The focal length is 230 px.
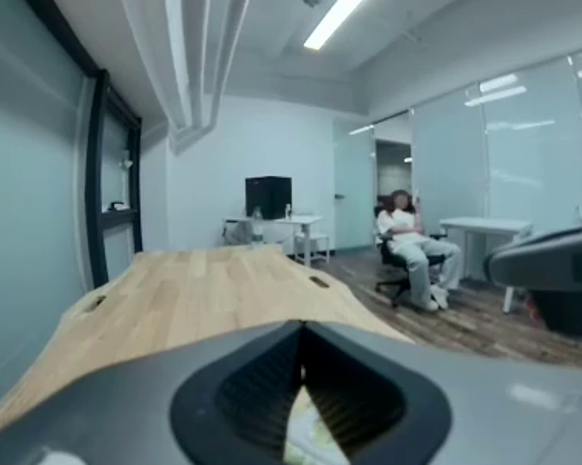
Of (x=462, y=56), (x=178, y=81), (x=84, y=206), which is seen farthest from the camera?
(x=462, y=56)

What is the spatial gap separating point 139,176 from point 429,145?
3.65 metres

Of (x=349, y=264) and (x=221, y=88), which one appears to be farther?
(x=349, y=264)

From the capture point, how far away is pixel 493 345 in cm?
127.9

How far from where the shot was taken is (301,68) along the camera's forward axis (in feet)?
11.25

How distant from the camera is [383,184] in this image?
409.1 cm

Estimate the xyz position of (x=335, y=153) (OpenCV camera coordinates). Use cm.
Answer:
(77.6, -136.3, 383.3)

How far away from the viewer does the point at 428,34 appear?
2.43 meters

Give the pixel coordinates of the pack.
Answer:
[320, 458]

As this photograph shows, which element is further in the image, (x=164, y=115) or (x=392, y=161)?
(x=392, y=161)

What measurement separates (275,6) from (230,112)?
1580 millimetres

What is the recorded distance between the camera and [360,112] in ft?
12.91

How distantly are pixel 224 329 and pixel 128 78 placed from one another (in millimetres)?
1583

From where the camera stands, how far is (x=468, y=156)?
7.870 feet

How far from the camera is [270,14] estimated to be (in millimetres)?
2241

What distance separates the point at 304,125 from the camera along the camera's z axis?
3.58 meters

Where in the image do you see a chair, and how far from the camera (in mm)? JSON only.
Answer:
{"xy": [391, 257], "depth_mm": 2208}

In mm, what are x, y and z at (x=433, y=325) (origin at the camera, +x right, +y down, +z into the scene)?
(1158, 786, 1694)

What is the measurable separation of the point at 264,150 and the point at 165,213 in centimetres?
187.9
